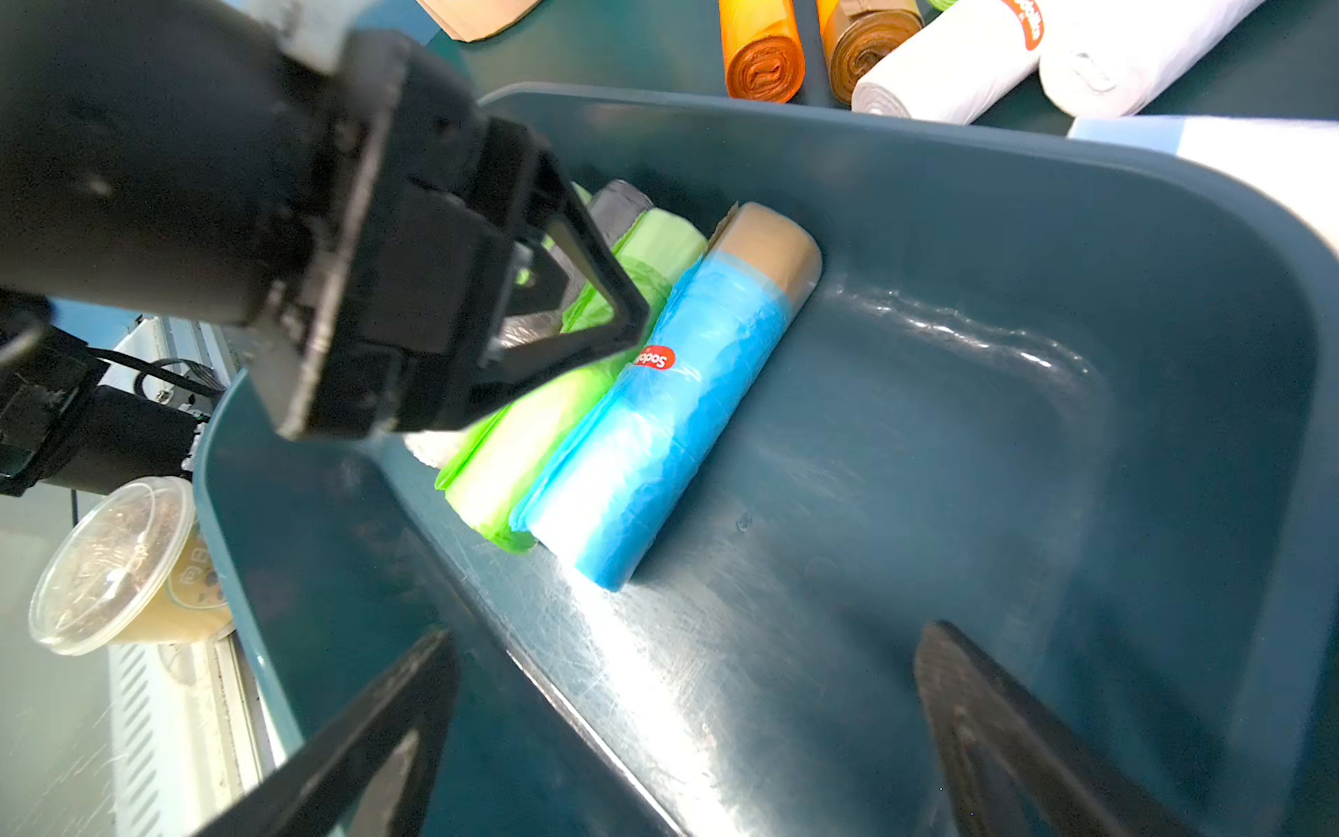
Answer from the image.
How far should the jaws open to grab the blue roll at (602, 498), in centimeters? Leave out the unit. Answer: 4.1
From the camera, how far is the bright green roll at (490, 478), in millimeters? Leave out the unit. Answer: 186
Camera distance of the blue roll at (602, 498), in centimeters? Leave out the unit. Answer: 16.5
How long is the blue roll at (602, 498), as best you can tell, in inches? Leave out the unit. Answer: 5.8
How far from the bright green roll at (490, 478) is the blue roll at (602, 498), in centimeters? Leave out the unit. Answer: 5.2
